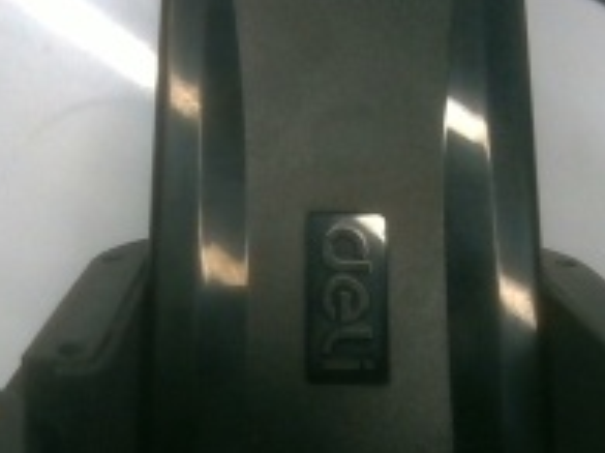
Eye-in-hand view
Input: How far off is the point at column 345, row 259 from whoever took this picture?
Output: 3.1 inches.
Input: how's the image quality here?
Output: it's dim, grainy and a bit blurry, with some bright glare reflections.
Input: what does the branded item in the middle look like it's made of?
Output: it looks like plastic, with shiny sides and a duller middle panel.
Input: what is distance of the point at column 485, row 349 to the camera
Output: 3.0 inches.
Input: Estimate, in the real 3D scene, the distance from the point at column 575, row 23 to the point at column 345, row 259.
Output: 3.1 inches.
Input: How far away from the viewer does the point at column 193, row 287 sit?
Output: 3.0 inches.
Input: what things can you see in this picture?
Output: a dark deli-branded object, gripper fingers, a pale surface
